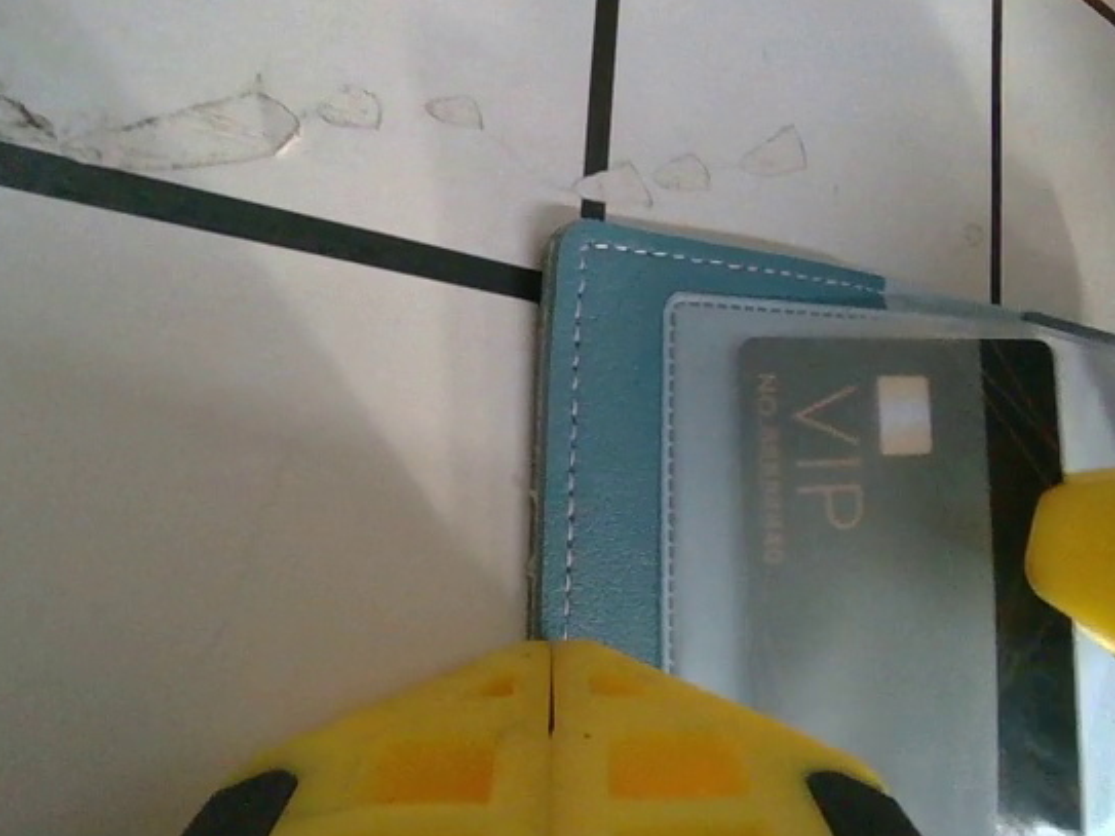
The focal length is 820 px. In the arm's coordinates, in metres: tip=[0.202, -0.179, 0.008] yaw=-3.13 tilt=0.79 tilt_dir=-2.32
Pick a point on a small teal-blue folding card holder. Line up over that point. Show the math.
Small teal-blue folding card holder: pixel (604, 428)
Where the gripper would land: (528, 682)
Error right in the picture ≈ 0.007 m
Error up in the picture ≈ 0.030 m
Picture right, in the arm's axes = (cos(yaw), sin(yaw)) = (cos(-3.13), sin(-3.13)) = (-1.000, -0.012)
Picture up, in the arm's axes = (-sin(yaw), cos(yaw)) = (0.012, -1.000)
Move = error right × picture right + error up × picture up = 0.007 × (-1.000, -0.012) + 0.030 × (0.012, -1.000) = (-0.007, -0.030) m
Target = tip + move = (0.202, -0.179) + (-0.007, -0.030) = (0.195, -0.209) m
Length of the move = √((-0.007)² + (-0.030)²) = 0.031 m
Lined up before the move (within 0.02 m)? 0.031 ≥ 0.02, so no
